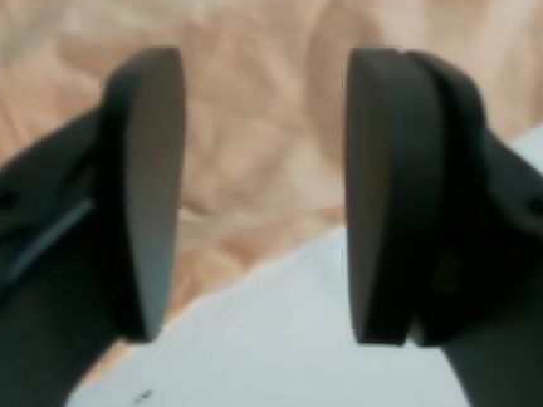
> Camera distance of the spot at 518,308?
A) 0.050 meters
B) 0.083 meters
B
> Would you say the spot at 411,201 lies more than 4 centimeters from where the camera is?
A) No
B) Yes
B
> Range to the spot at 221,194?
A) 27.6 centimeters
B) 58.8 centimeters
A
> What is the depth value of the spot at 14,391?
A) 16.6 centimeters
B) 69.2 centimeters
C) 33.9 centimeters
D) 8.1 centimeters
D
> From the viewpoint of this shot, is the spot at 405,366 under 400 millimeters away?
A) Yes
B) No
A
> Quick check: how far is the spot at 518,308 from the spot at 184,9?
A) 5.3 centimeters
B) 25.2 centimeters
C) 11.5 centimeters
B
